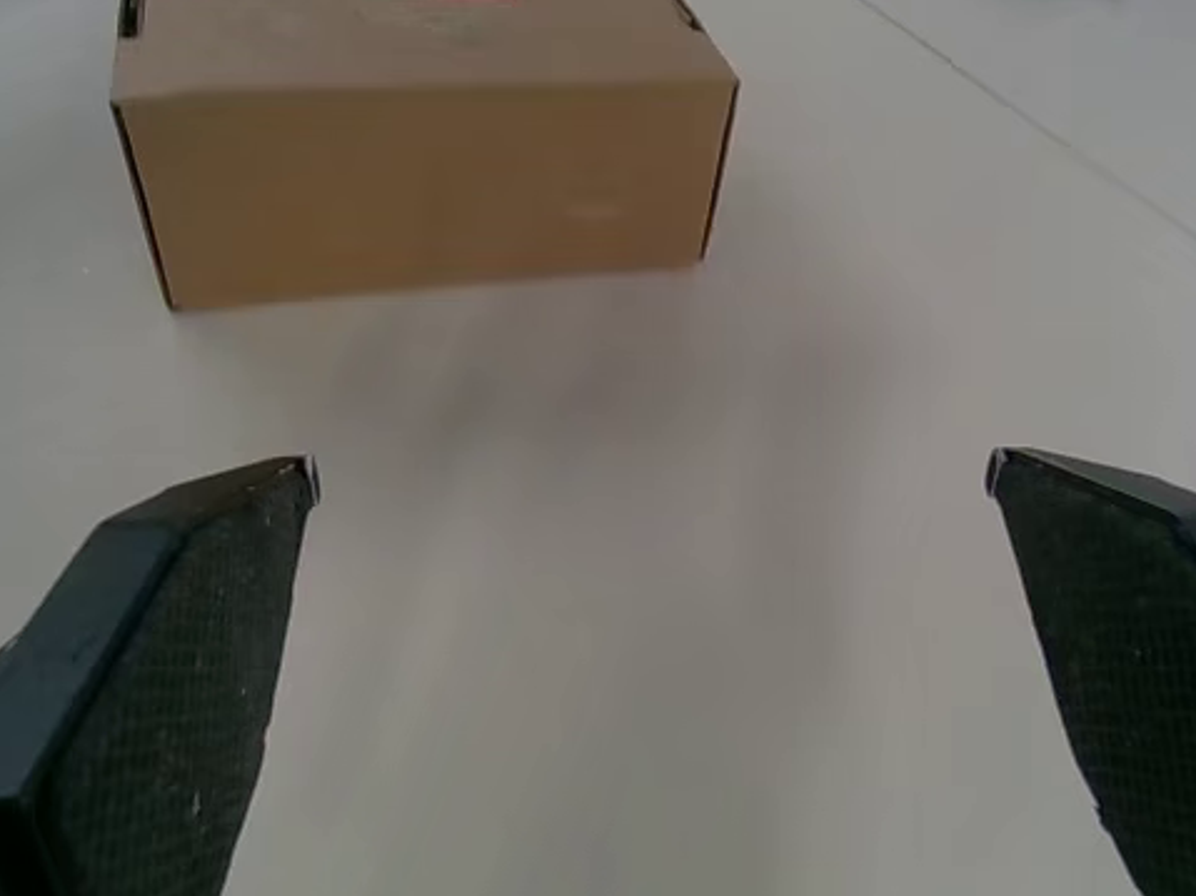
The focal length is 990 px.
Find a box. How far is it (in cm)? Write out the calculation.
Pixel: (420, 101)
Edges: (113, 114), (732, 114)
Span in the image = 732 - 113 = 619 px
Physical span ≈ 14.9 cm
Depth = focal length · physical span / span in the image = 990 · 14.9 / 619 = 23.8 cm
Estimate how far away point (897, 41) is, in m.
0.437
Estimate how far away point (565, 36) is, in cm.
25.7
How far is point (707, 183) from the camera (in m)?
0.274
